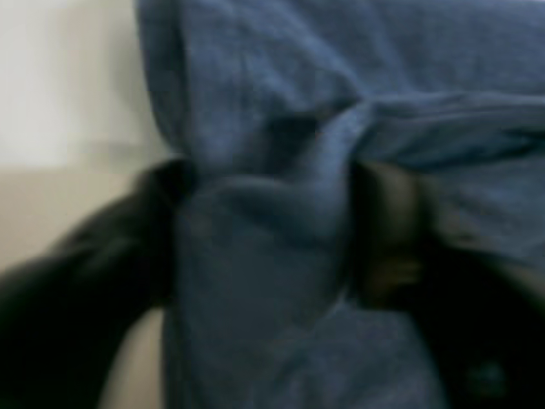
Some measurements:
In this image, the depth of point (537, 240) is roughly 12 centimetres.
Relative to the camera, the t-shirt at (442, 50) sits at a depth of 12 centimetres.
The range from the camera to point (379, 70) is 12 centimetres.
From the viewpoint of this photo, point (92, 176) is 11 centimetres away.
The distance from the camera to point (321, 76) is 11 centimetres.
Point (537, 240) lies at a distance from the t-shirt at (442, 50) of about 7 centimetres.
